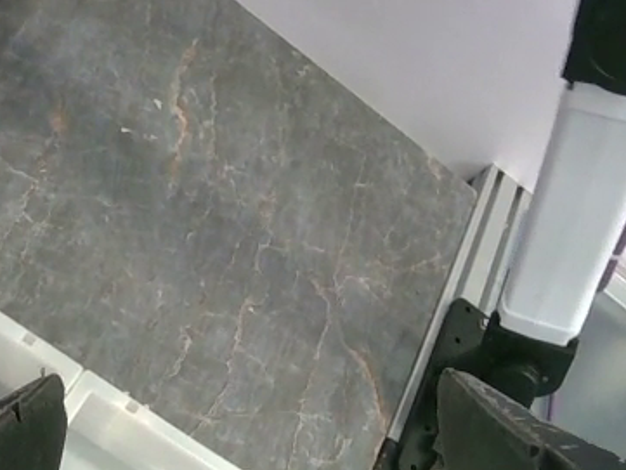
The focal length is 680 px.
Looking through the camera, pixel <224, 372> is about 51 cm away.
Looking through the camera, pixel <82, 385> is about 37 cm away.
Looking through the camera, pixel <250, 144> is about 64 cm away.
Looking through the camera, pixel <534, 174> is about 80 cm away.
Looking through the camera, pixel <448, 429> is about 14 cm away.
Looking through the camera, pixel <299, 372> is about 54 cm away.
